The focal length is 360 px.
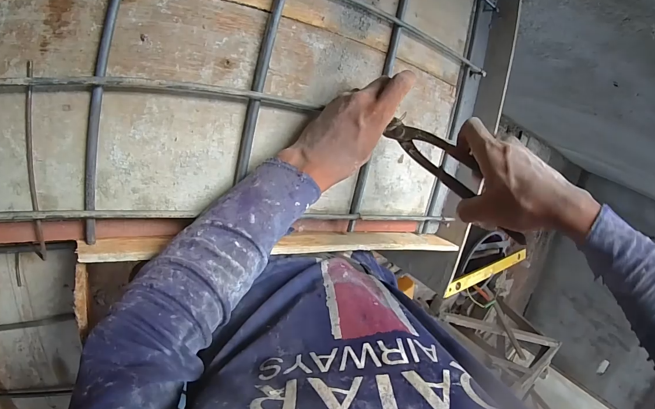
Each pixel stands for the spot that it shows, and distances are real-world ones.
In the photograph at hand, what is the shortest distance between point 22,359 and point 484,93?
88.2 cm

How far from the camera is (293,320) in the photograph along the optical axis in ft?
0.979

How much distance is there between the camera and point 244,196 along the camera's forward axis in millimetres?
326

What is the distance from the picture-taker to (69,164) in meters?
0.272

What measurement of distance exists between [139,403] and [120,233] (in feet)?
0.630

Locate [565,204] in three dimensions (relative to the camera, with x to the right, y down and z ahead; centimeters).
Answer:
(20.4, -0.5, 25.8)

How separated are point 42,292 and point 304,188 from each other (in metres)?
0.387

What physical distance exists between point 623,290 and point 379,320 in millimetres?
229

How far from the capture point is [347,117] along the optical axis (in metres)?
0.349

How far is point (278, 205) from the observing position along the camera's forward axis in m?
0.325

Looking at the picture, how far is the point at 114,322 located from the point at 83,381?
0.175 ft

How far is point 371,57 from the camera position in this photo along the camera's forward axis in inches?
16.86

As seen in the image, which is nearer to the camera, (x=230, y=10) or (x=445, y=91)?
(x=230, y=10)

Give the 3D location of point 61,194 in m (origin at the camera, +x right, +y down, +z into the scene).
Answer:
(-0.253, -0.017, 0.273)

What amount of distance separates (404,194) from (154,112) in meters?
0.378

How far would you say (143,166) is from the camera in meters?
0.318

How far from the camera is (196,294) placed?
0.264 metres

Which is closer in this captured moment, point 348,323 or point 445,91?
point 348,323

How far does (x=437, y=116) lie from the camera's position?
53.2cm

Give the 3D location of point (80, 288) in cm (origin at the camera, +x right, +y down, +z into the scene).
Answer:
(-21.5, 6.8, 25.1)
